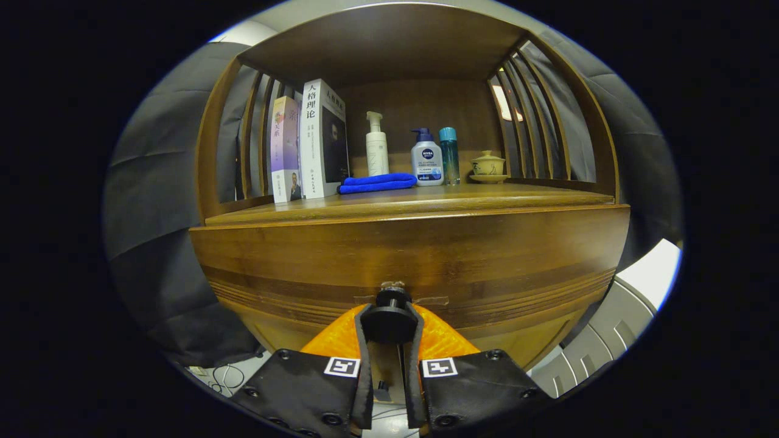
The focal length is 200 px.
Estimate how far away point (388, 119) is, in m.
0.449
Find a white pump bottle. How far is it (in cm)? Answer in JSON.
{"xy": [374, 137], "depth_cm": 36.5}
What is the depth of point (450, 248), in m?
0.141
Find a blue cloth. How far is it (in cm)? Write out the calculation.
Location: (391, 181)
Edges: (338, 186), (415, 179)
Size in the image = √((415 - 338)² + (186 - 179)²) = 77 px
Real size ≈ 13.4 cm
Depth = focal length × real size / size in the image = 200 × 13.4 / 77 = 34.8 cm
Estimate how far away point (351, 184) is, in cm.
33.3
